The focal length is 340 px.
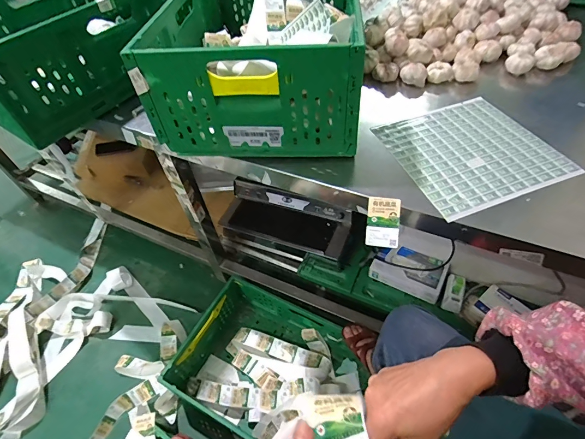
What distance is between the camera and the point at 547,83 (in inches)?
32.10

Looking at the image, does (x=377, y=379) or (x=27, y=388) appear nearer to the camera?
(x=377, y=379)

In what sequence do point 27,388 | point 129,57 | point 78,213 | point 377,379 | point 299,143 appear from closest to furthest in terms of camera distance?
point 377,379 → point 129,57 → point 299,143 → point 27,388 → point 78,213

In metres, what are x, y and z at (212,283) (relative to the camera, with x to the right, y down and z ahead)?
(-0.340, 0.271, 1.433)

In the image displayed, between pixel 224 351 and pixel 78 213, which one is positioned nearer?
pixel 224 351

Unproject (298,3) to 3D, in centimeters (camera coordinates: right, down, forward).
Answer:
(1.5, -58.0, 90.9)

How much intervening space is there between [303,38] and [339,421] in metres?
0.607

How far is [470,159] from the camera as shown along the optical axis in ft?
2.116

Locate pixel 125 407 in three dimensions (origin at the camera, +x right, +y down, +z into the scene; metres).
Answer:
(-0.548, 0.616, 1.114)

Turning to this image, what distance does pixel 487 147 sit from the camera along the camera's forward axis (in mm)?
661

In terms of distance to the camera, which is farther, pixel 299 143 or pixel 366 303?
pixel 366 303

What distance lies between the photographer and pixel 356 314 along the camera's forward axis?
1105 mm

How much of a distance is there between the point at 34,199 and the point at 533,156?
207.3cm

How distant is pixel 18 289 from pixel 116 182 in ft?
1.918

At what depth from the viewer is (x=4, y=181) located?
69.89 inches

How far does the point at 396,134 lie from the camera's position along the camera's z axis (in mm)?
712

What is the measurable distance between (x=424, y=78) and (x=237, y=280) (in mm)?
839

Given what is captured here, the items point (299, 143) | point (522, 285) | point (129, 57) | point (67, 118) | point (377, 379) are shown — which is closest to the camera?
point (377, 379)

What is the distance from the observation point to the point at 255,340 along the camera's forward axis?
1.206 m

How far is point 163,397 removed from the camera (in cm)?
113.2

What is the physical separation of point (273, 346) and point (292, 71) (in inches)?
36.75

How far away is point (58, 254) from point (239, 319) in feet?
3.143

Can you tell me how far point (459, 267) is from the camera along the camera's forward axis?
3.494 feet
